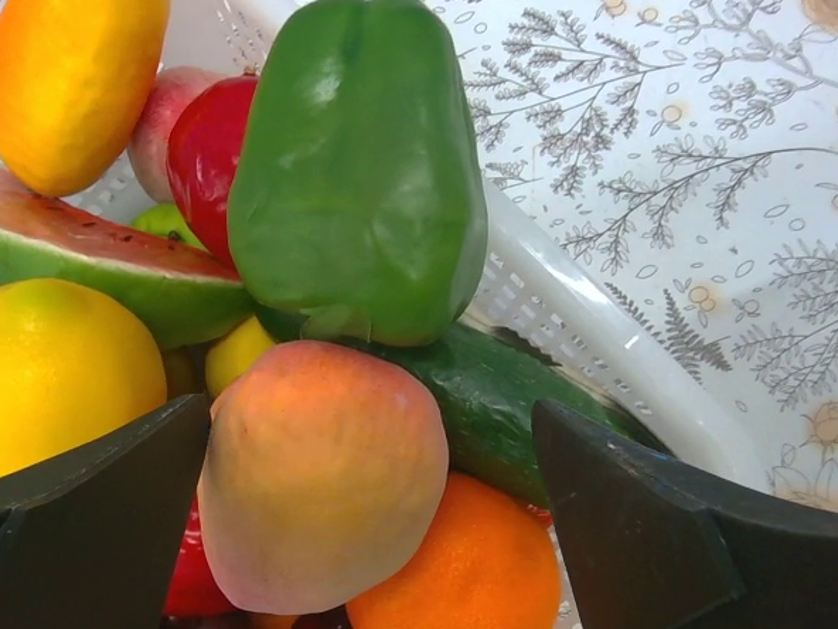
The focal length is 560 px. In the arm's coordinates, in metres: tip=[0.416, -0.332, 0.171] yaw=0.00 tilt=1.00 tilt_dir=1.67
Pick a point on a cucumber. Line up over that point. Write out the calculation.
Cucumber: pixel (487, 383)
Spot straight below the gripper: (368, 412)
Error right in the image ~ 0.034 m
Error up in the image ~ 0.009 m
Image right, in the arm's axes = (cos(yaw), sin(yaw)) = (cos(0.00), sin(0.00)) = (1.000, 0.000)
Image up, in the arm's axes = (-sin(yaw), cos(yaw)) = (0.000, 1.000)
Move = error right * image right + error up * image up = 0.034 * (1.000, 0.000) + 0.009 * (0.000, 1.000) = (0.034, 0.009) m
Target = tip + move = (0.416, -0.332) + (0.034, 0.009) = (0.450, -0.323) m
Distance to move = sqrt(0.034**2 + 0.009**2) = 0.035 m
Lined up before moving (within 0.02 m)? 0.035 >= 0.02, so no
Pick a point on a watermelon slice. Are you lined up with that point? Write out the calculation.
Watermelon slice: pixel (3, 234)
Spot straight below the gripper: (368, 412)
Error right in the image ~ -0.130 m
Error up in the image ~ 0.059 m
Image right, in the arm's axes = (cos(yaw), sin(yaw)) = (cos(0.00), sin(0.00)) = (1.000, 0.000)
Image up, in the arm's axes = (-sin(yaw), cos(yaw)) = (0.000, 1.000)
Move = error right * image right + error up * image up = -0.130 * (1.000, 0.000) + 0.059 * (0.000, 1.000) = (-0.130, 0.059) m
Target = tip + move = (0.416, -0.332) + (-0.130, 0.059) = (0.286, -0.273) m
Distance to move = sqrt((-0.130)**2 + 0.059**2) = 0.143 m
Lined up (within 0.02 m)? 0.143 >= 0.02, so no
